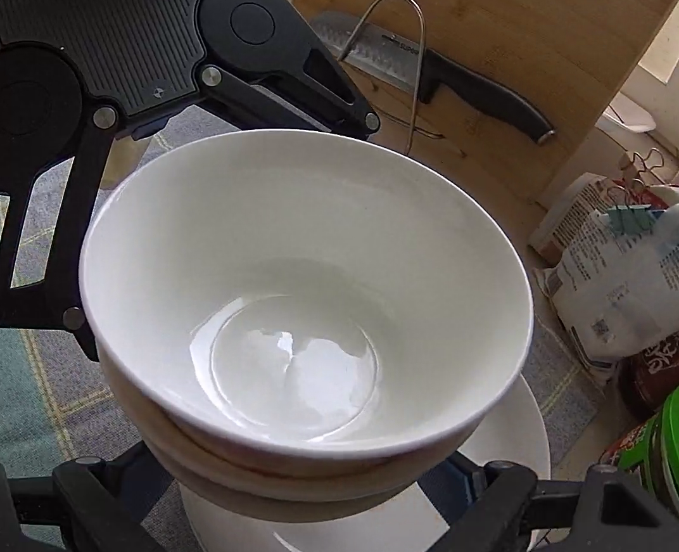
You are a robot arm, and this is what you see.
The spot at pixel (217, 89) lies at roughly 14.5 cm from the camera.
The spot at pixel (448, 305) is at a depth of 12.9 cm.
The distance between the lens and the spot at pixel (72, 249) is 12.2 cm.
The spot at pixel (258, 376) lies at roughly 12.5 cm from the camera.
